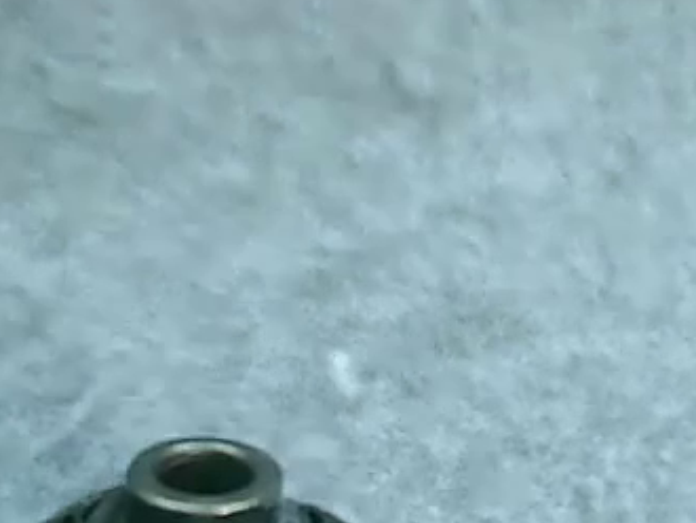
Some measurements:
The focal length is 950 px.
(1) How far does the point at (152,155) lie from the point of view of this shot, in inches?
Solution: 8.0 in.
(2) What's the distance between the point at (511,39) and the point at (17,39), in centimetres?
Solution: 10.8 cm.
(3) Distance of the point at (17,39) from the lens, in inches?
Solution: 8.3 in.
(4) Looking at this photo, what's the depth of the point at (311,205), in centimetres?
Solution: 20.1 cm.
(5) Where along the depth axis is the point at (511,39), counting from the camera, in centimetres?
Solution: 21.4 cm.
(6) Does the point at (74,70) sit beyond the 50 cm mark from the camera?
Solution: No.
